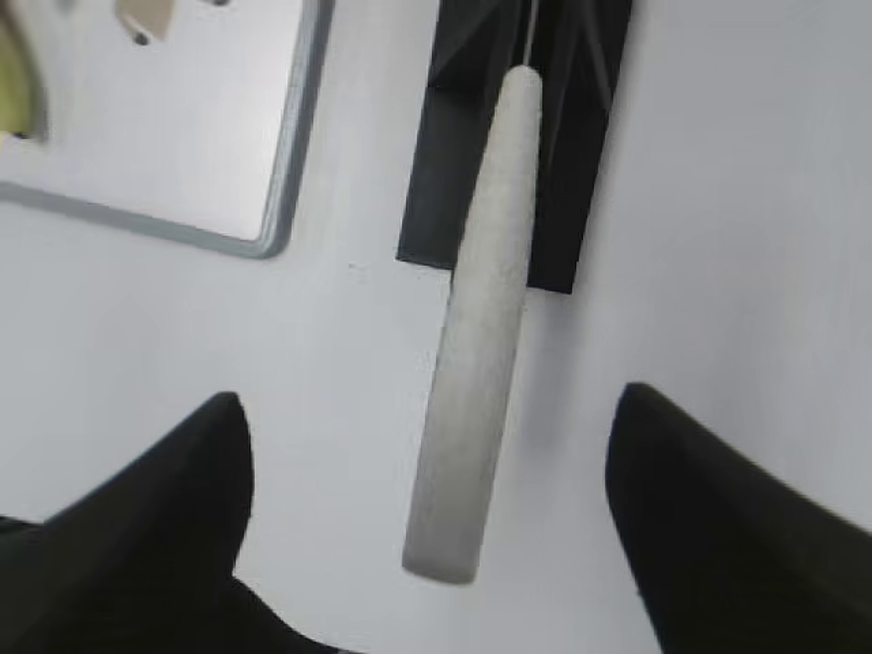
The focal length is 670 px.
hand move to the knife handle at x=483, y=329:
right: 1.3 cm; up: 0.2 cm; forward: 4.1 cm
